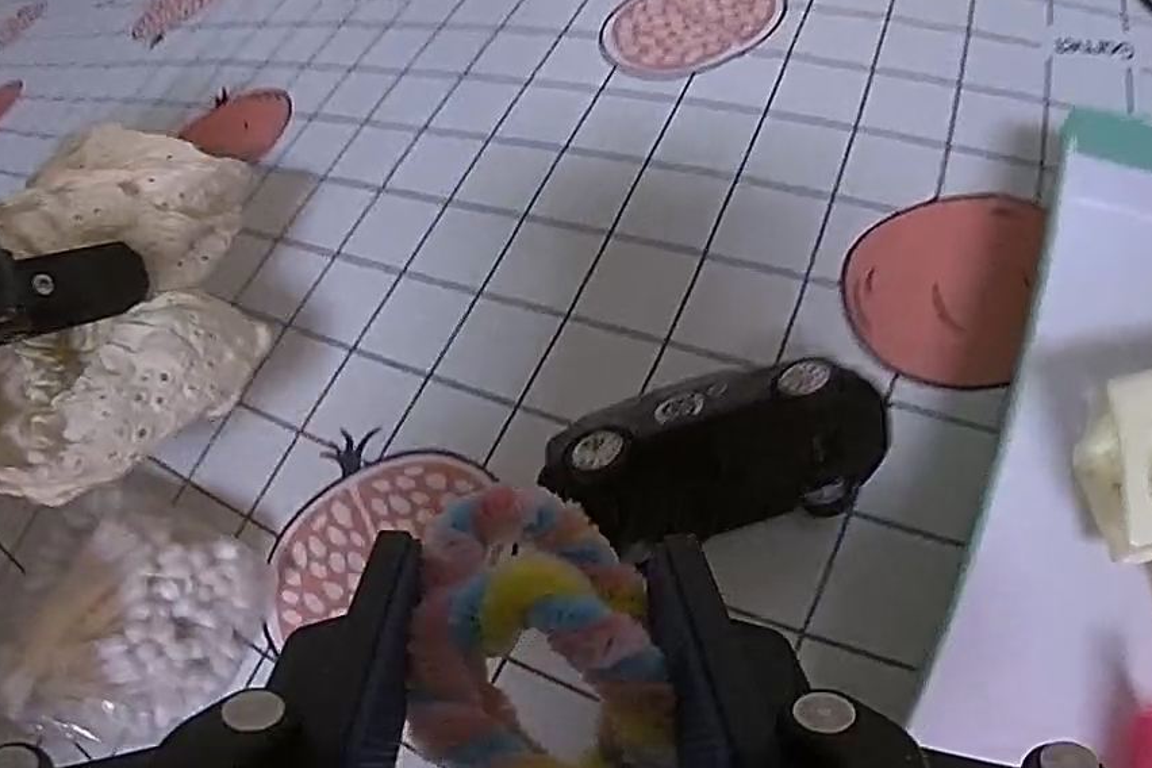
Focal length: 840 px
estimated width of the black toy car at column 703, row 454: 3 centimetres
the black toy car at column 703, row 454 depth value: 16 centimetres
